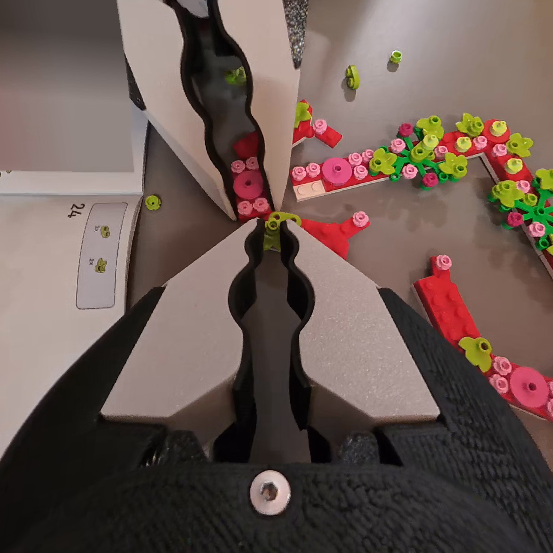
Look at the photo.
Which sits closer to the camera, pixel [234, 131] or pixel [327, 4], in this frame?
Pixel [234, 131] is the nearer one.
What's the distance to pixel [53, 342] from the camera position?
The camera is 15.2 cm from pixel [53, 342].
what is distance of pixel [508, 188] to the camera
The camera is 17.3 cm from pixel [508, 188].
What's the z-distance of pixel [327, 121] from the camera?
20.1 cm.
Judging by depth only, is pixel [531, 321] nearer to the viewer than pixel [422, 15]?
yes
